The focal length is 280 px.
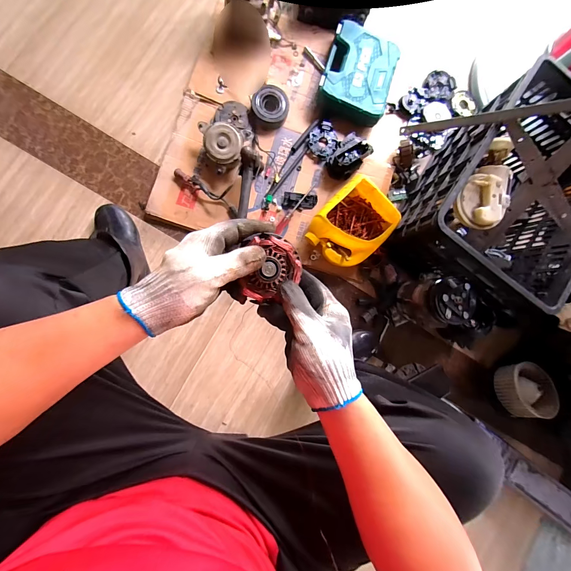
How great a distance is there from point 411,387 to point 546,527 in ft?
3.267

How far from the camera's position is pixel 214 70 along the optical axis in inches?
31.56

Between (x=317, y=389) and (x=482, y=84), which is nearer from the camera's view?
(x=317, y=389)

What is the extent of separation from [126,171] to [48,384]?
703 mm

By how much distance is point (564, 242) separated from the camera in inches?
26.46

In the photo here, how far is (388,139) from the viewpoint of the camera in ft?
2.811

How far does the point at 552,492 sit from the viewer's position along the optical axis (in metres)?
0.770

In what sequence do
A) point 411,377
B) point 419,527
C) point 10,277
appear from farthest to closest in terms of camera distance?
1. point 411,377
2. point 10,277
3. point 419,527

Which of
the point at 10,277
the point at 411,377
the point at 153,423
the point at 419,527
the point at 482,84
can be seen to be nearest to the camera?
the point at 419,527

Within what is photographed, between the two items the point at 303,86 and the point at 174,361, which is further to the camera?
the point at 303,86

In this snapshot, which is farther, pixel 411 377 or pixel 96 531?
pixel 411 377

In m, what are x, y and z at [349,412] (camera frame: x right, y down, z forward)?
(0.062, 0.124, 0.271)

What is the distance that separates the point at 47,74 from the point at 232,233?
94.5 centimetres

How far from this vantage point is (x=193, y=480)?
361 mm

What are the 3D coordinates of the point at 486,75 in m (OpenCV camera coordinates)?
(0.664, -0.696, 0.920)

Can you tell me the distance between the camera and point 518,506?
893mm

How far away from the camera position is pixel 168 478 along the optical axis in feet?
1.161

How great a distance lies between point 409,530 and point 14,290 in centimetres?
46.1

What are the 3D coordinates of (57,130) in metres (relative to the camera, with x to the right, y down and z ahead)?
(-0.615, -0.417, 0.749)

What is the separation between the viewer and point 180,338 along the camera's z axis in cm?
75.0

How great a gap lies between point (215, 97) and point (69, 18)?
510 millimetres

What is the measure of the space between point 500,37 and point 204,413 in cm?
154.7

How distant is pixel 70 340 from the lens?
238mm
